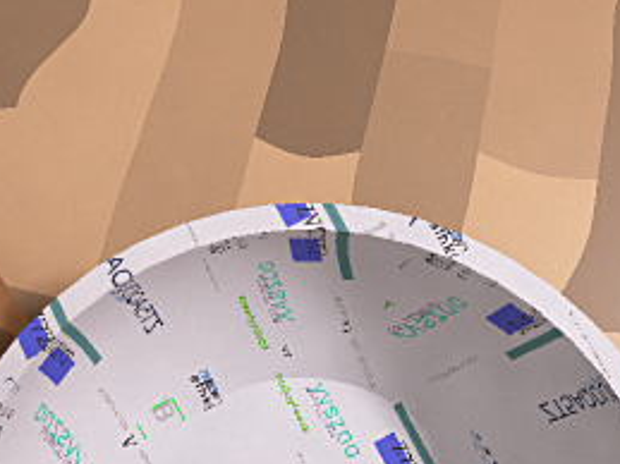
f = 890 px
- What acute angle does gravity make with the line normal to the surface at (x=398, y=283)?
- Roughly 70°
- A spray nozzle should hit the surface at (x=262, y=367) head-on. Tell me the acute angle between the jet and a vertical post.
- Roughly 45°
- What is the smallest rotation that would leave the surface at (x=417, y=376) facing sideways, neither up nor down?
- Roughly 41°
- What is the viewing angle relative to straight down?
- Roughly 15°
